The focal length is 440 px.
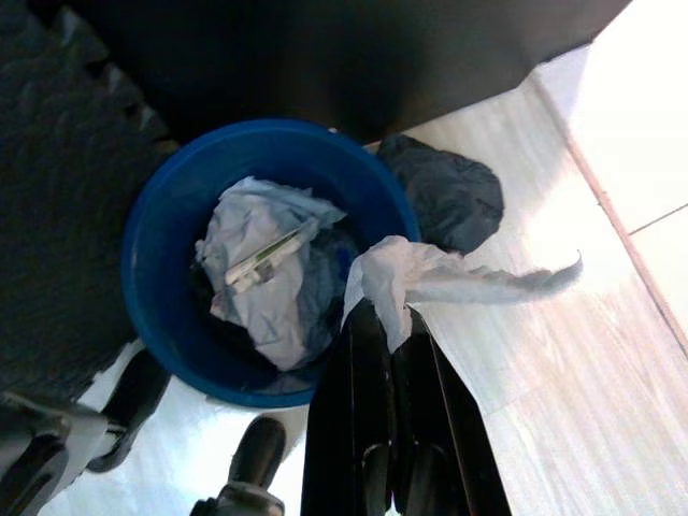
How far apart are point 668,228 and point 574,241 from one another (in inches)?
7.80

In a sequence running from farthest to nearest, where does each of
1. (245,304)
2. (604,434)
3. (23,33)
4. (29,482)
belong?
(604,434)
(245,304)
(29,482)
(23,33)

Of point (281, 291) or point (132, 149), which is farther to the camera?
point (281, 291)

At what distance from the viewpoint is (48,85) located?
0.965ft

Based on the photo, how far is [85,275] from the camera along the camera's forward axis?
0.483 metres

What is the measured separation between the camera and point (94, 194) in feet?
1.314

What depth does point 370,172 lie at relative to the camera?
557 mm

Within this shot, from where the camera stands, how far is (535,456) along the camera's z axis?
71.4 cm

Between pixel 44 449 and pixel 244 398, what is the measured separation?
17.3cm

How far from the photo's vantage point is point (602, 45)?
921 millimetres

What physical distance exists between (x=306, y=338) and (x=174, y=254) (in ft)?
0.646

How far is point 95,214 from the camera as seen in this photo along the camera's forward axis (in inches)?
16.60

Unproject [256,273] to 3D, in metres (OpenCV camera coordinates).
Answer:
(-0.109, 0.027, 0.553)

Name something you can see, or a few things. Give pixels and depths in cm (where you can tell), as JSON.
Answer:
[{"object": "round blue bin", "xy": [144, 275], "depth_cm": 46.6}, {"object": "white tissue", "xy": [436, 275]}, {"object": "dark crumpled bag", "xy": [452, 194], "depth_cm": 73.5}]

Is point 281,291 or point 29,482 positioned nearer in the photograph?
point 29,482

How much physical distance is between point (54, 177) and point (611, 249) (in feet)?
2.861

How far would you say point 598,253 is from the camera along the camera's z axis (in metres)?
0.811

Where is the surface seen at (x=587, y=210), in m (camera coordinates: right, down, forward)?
(0.467, -0.080, 0.830)
